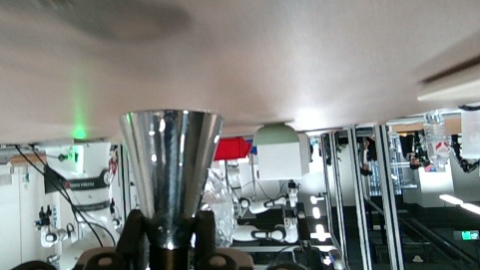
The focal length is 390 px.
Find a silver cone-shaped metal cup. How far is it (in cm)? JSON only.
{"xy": [170, 141], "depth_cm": 13.3}
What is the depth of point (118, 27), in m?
0.136
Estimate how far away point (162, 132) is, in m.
0.133
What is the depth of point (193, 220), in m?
0.140
